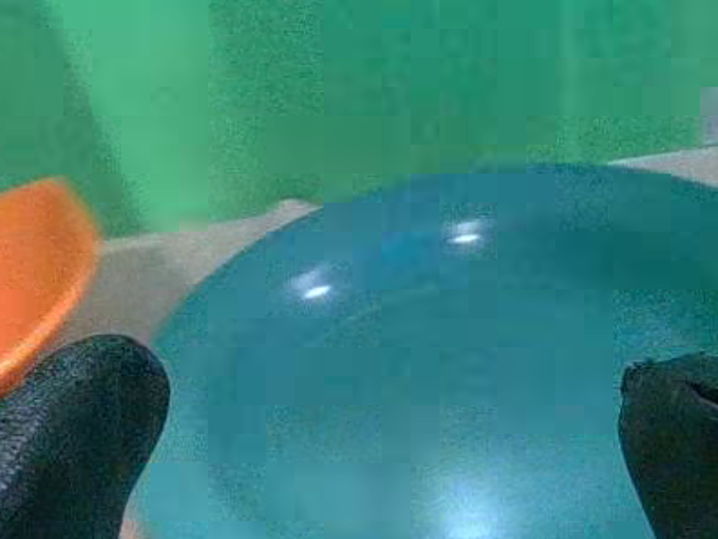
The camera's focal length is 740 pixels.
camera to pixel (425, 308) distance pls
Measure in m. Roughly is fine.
0.28
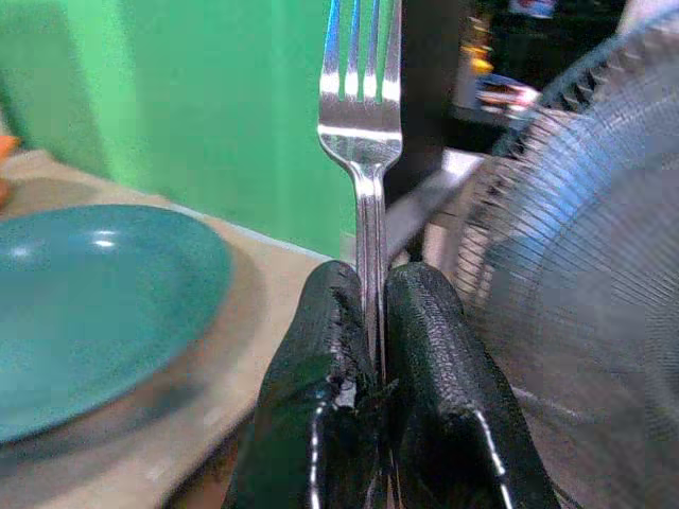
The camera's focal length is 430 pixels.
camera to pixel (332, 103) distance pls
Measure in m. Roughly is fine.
0.13
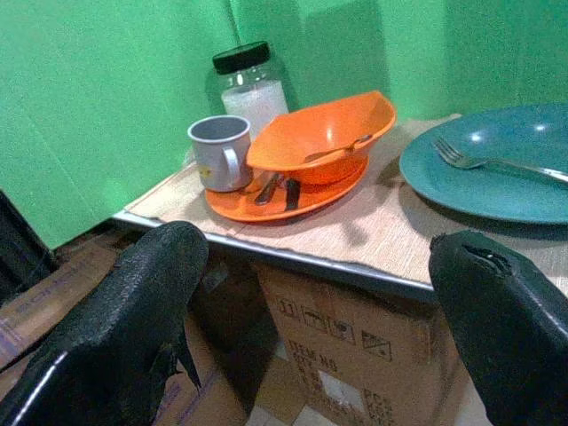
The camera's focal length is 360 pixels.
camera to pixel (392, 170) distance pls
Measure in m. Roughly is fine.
0.42
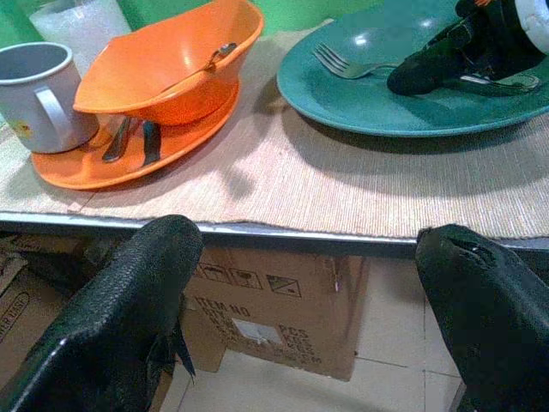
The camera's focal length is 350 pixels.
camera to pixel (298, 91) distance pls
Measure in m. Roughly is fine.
0.27
